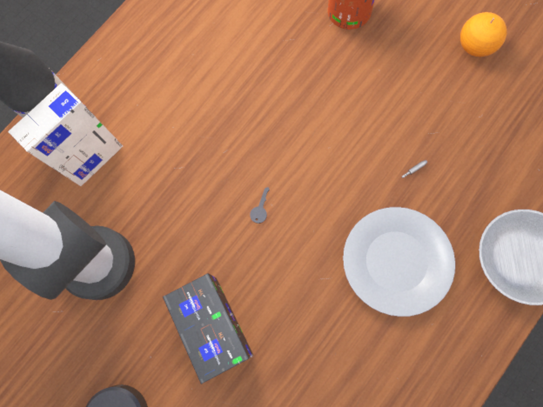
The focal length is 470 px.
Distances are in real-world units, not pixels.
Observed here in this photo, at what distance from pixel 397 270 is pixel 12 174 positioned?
2.081ft

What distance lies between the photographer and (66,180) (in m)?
0.753

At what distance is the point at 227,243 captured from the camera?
28.09 inches

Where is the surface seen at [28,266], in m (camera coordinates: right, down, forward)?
(-0.276, 0.072, 0.522)

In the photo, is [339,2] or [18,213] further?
[339,2]

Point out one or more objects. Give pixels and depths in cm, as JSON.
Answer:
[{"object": "key", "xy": [259, 210], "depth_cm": 72.1}, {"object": "box", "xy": [207, 327], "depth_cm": 61.3}, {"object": "plate", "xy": [398, 261], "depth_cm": 69.0}, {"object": "bowl", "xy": [529, 256], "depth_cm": 68.3}]

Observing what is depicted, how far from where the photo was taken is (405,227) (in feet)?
2.291

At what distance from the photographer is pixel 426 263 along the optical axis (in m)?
0.688

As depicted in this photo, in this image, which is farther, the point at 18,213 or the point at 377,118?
the point at 377,118

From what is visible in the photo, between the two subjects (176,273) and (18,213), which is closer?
(18,213)

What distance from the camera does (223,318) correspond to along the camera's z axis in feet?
2.017

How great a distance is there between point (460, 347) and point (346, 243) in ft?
0.691

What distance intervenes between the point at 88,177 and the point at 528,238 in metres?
0.679

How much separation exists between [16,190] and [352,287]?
0.559 m

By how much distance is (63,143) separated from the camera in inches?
25.25

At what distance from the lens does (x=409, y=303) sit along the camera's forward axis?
0.667 m

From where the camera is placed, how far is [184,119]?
30.32 inches

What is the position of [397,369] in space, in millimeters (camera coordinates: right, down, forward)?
(175, 231, 657)
